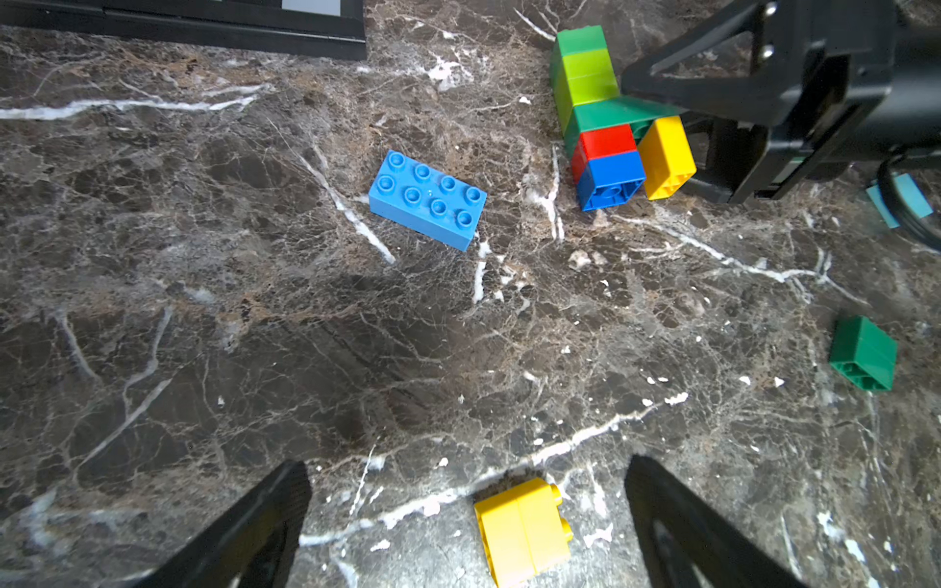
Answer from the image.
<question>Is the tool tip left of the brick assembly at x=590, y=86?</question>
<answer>yep</answer>
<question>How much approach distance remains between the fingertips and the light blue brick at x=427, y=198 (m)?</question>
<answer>0.130 metres</answer>
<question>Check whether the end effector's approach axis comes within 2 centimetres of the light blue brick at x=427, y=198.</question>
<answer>nope</answer>
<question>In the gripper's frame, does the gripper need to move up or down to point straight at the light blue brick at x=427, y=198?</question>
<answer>up</answer>
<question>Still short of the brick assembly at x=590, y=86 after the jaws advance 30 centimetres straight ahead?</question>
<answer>nope</answer>
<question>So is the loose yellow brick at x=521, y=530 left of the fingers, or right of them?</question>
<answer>right</answer>
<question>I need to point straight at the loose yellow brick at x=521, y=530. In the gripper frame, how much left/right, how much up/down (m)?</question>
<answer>right 0.029 metres, down 0.083 metres</answer>
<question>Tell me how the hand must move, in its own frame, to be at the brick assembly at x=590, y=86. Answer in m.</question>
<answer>right 0.088 metres, up 0.100 metres, forward 0.197 metres</answer>
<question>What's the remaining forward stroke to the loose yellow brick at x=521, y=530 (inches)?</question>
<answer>1.2 inches</answer>
